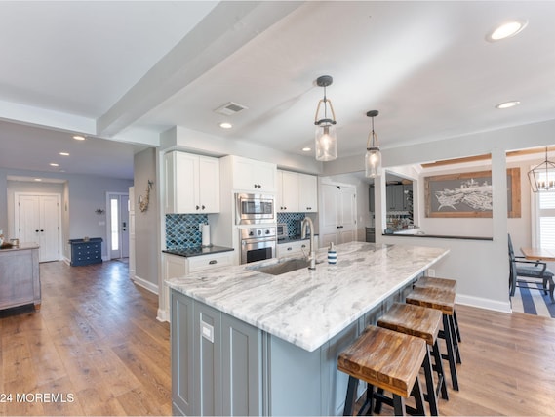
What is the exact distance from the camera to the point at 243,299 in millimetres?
1408

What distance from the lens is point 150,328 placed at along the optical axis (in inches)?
124

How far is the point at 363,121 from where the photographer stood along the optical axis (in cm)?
304

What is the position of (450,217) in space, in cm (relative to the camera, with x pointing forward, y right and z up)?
(551, 375, -19)

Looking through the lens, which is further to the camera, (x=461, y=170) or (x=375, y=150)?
(x=461, y=170)

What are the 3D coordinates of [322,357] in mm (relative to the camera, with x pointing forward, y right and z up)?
(1496, 261, -858)

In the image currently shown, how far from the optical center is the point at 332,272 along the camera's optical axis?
1969mm

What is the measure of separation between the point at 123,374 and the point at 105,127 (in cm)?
238

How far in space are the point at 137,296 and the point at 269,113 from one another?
11.9 ft

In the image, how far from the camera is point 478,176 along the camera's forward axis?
5104 mm

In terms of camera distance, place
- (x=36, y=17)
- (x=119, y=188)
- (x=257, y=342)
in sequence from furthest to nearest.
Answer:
(x=119, y=188)
(x=36, y=17)
(x=257, y=342)

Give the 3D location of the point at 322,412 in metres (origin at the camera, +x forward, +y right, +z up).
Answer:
(1.49, 0.26, -1.17)

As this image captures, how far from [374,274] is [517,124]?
3034 millimetres

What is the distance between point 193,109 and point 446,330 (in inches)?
119

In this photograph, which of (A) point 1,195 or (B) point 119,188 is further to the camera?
(B) point 119,188

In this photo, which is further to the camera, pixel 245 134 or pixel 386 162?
pixel 386 162

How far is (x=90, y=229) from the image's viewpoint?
756 cm

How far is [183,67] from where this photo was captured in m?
1.66

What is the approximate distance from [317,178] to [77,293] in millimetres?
4767

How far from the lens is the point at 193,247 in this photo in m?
3.83

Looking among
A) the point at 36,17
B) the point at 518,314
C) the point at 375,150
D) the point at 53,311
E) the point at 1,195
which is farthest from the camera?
the point at 1,195

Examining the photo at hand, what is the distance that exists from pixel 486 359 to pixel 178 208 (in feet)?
11.7

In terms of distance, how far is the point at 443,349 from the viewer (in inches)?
97.4
